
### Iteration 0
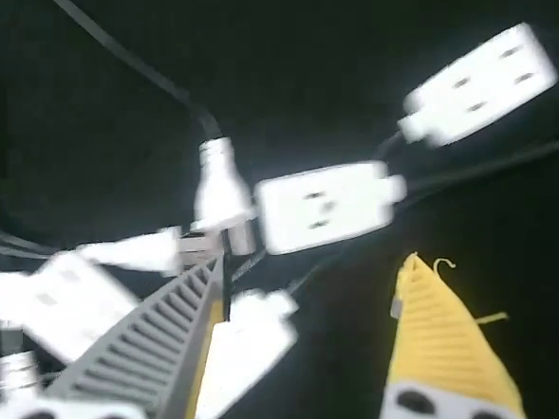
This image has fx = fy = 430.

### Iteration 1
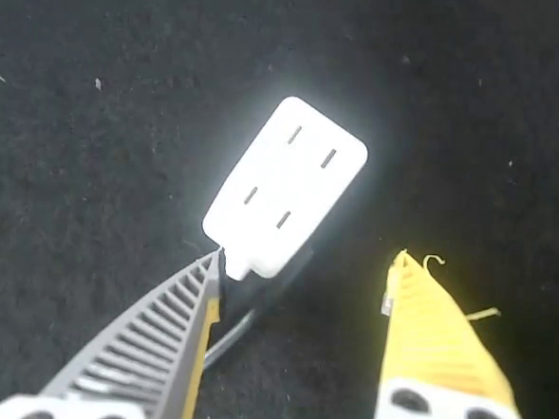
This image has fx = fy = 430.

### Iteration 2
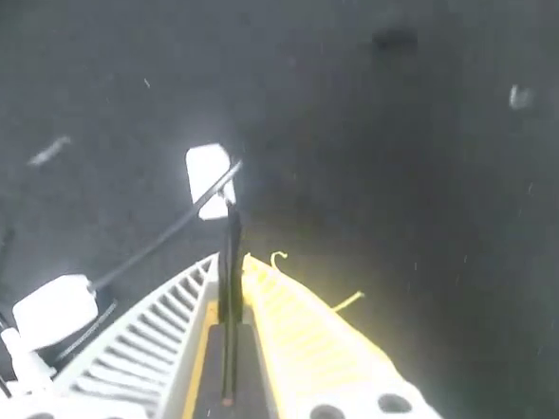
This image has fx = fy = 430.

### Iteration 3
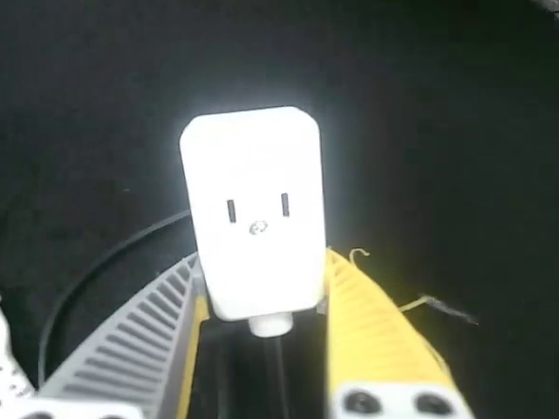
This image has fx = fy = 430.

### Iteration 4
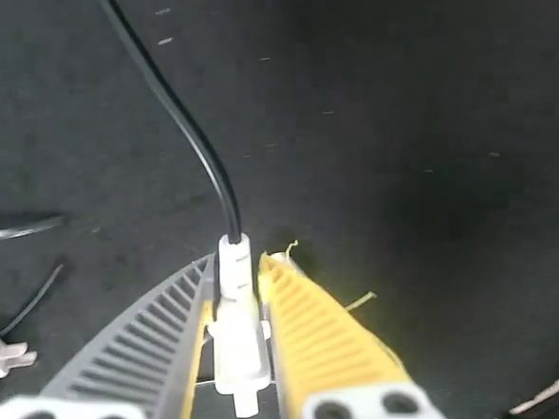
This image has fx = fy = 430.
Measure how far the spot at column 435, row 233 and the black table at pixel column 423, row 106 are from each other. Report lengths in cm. 6.5 centimeters
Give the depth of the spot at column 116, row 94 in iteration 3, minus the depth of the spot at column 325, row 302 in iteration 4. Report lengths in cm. 5.4 centimeters
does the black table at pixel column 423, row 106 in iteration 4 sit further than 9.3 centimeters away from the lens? yep
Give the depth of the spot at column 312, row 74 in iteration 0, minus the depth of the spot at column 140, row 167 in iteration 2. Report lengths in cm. -11.5 centimeters
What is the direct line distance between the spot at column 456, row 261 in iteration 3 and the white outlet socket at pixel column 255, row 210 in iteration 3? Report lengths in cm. 11.1 centimeters
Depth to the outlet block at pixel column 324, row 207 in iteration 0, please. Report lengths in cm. 17.6 centimeters
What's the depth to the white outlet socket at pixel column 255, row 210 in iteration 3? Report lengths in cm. 11.1 centimeters
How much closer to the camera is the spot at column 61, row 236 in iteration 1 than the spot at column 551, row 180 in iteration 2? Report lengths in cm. 12.8 centimeters
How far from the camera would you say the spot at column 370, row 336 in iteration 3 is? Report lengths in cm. 9.5 centimeters
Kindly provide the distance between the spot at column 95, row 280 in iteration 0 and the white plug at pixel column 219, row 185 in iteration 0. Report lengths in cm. 6.4 centimeters
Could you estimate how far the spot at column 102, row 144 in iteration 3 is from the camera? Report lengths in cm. 16.3 centimeters
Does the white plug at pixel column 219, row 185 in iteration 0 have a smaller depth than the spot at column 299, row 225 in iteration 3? nope
